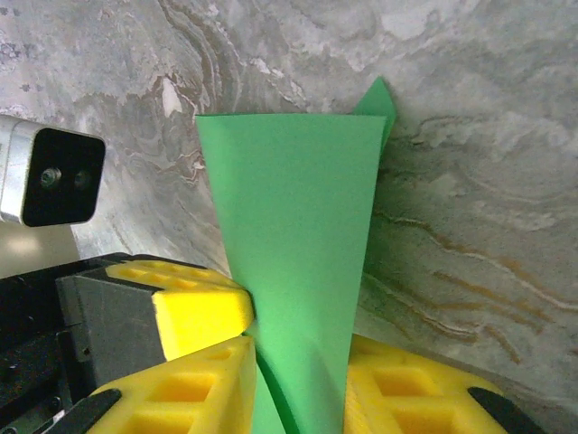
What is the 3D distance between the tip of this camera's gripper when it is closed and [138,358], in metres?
0.067

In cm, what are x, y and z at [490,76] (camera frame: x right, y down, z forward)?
(3.5, -2.5, 6.2)

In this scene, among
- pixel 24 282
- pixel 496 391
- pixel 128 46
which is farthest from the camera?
pixel 128 46

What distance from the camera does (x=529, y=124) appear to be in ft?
0.193

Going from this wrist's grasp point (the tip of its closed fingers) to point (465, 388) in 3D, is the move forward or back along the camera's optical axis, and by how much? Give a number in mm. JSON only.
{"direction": "back", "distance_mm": 30}

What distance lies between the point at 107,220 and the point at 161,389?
1.129 feet

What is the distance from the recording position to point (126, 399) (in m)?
0.062

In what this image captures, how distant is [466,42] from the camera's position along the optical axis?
0.207 feet

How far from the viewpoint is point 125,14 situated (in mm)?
186

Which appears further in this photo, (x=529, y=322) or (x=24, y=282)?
(x=24, y=282)

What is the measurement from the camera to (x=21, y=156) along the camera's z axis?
5.51 inches

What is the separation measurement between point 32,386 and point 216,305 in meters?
0.085

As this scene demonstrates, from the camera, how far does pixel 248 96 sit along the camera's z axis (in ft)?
0.390

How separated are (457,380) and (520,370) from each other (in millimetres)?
16

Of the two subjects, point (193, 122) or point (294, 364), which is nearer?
point (294, 364)

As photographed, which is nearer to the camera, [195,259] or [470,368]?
[470,368]

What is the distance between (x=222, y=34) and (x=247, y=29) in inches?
0.63

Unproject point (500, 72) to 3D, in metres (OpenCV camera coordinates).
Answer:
(0.036, -0.025, 0.060)

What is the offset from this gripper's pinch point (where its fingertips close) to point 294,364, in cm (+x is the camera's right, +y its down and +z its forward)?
(0.0, 0.4, 0.1)

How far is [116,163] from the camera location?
0.913 ft

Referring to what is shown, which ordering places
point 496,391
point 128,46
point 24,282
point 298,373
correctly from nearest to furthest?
point 496,391, point 298,373, point 24,282, point 128,46

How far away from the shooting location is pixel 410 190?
0.080 metres

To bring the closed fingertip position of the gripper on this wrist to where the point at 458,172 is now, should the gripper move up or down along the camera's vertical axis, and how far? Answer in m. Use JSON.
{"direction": "up", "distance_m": 0.044}

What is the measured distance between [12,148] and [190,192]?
0.073 m

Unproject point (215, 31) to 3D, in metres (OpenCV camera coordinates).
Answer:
(-0.027, -0.066, 0.125)

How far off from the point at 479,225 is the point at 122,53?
215 mm

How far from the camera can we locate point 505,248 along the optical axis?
0.067 m
